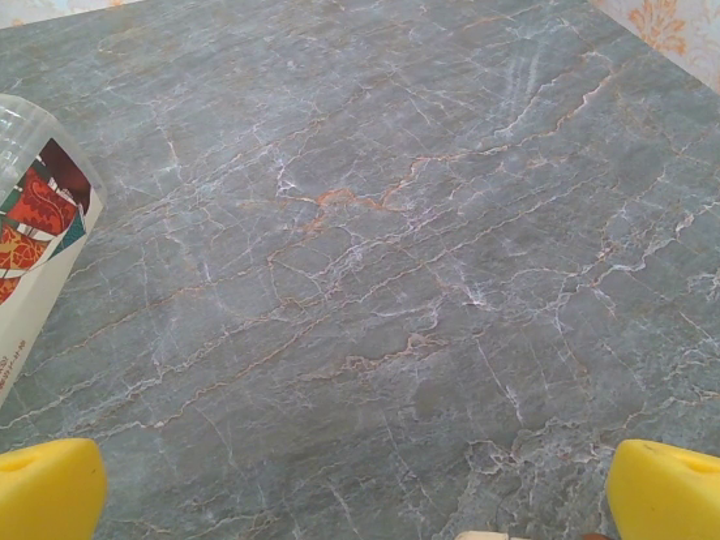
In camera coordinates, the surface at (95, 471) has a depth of 9.1 cm.
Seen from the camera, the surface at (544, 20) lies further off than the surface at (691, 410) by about 15.9 cm.
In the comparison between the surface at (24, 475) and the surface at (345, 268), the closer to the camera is the surface at (24, 475).
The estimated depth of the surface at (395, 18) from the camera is 33.0 cm.
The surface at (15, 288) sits 15.7 cm from the camera.
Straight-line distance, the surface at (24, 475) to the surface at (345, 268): 13.8 cm.
